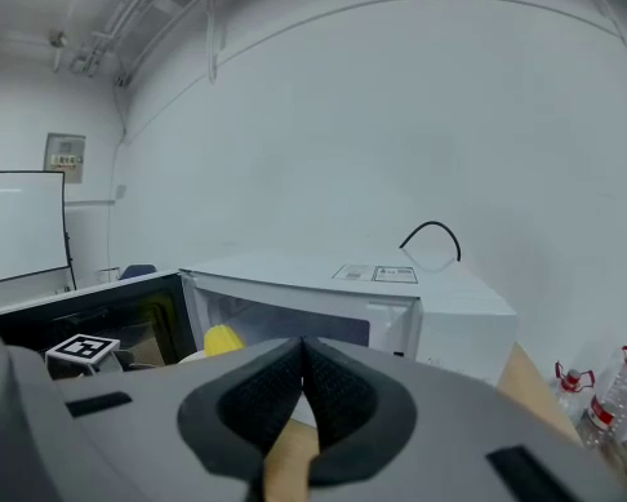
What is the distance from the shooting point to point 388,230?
2.148 ft

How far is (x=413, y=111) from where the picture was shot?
1.780 ft

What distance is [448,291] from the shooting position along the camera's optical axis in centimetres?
15.5

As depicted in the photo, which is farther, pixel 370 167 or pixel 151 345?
pixel 370 167

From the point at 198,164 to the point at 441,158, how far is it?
1188 mm

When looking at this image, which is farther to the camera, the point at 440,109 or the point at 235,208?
the point at 235,208

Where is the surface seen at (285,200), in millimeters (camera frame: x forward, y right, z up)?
(786, -115, 209)

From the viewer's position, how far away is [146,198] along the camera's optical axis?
125.0cm

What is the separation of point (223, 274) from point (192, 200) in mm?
1024

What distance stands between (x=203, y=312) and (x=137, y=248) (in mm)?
1865

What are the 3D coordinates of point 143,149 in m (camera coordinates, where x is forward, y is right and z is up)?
(1.211, -1.463, 0.860)

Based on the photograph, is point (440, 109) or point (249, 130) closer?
point (440, 109)

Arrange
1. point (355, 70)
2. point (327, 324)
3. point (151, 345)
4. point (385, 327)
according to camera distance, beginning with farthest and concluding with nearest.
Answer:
point (355, 70), point (327, 324), point (151, 345), point (385, 327)

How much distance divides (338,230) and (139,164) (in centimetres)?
182.9

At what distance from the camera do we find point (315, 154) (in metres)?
0.70

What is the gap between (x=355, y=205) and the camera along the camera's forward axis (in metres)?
0.68

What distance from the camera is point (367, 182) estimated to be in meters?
0.65

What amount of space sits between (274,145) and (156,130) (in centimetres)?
121.6

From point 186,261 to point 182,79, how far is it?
52.17 inches

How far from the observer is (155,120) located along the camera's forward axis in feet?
3.62

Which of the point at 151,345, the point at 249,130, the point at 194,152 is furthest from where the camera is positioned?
the point at 194,152

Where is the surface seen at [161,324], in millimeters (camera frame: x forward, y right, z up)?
(244, -230, -116)

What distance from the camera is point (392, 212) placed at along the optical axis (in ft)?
2.10
